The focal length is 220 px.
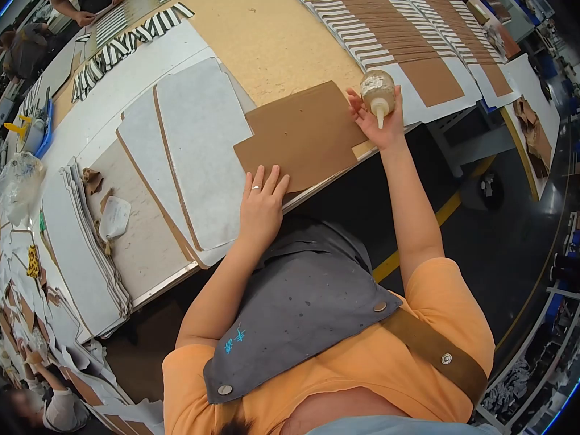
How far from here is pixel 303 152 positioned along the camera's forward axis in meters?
0.410

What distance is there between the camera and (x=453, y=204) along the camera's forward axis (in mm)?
1109

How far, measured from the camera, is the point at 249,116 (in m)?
0.413

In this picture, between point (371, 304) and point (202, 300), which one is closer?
point (371, 304)

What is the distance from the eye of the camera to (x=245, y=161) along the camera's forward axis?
1.347 ft

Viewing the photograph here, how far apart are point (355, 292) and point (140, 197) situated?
44.9cm

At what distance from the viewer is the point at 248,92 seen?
1.350ft

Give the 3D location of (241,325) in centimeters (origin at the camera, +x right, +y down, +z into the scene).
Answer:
(-5.6, 12.7, 23.5)

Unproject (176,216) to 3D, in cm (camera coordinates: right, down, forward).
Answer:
(-22.5, -0.2, 40.3)

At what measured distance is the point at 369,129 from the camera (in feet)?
1.223

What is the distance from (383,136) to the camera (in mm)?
353

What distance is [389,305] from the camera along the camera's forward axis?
0.677 feet

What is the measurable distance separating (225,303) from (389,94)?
425 mm

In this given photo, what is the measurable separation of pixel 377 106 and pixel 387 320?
12.02 inches

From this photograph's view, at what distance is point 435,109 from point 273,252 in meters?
0.519

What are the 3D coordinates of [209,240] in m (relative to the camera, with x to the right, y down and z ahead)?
(-0.152, 0.043, 0.401)

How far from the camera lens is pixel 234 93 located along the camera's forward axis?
40.9cm

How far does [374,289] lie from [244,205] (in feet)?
0.792

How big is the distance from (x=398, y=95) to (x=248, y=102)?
296mm
